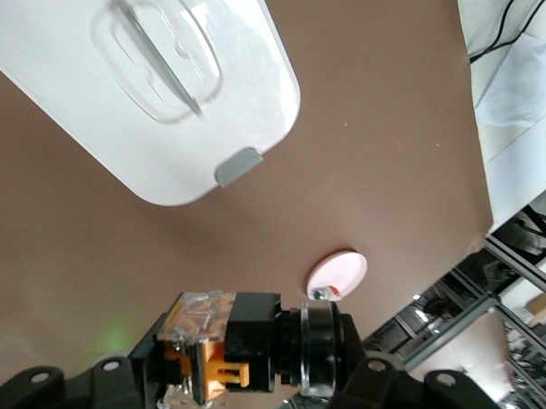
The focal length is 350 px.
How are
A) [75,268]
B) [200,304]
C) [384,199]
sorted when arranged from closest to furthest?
[200,304], [75,268], [384,199]

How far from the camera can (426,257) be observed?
3.628ft

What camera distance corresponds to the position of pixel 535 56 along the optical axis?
788mm

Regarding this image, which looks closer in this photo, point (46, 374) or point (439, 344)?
point (46, 374)

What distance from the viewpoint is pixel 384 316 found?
4.002ft

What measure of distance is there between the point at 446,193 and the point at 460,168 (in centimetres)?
7.6

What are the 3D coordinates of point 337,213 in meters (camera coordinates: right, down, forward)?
(0.148, 0.020, 0.811)

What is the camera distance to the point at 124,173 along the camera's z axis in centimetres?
39.1

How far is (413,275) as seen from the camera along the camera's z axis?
1138mm

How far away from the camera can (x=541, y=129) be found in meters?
0.986

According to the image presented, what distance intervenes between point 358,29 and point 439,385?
59.6 centimetres

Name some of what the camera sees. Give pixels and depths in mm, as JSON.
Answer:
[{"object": "orange switch", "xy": [211, 370], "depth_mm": 118}]

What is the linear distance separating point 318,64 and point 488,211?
2.764 ft

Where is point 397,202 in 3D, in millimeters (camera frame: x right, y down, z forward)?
(313, -6, 882)

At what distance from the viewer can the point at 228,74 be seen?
14.95 inches

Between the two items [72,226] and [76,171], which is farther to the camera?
[72,226]

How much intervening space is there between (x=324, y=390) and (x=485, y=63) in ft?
2.767

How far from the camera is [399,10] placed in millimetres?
590
